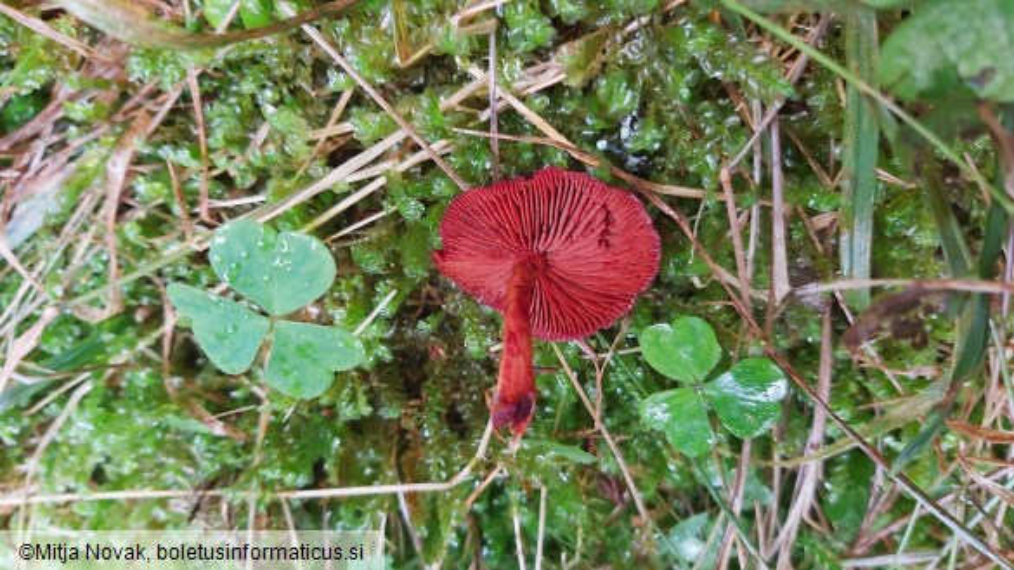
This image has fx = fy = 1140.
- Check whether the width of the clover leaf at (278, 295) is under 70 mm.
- yes
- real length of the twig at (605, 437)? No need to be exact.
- 30 mm
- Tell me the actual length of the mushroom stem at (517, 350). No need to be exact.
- 23 mm
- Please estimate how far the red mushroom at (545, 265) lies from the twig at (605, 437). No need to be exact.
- 28 mm
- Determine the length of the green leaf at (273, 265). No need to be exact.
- 18 mm
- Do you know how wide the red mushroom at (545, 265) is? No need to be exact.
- 28 mm
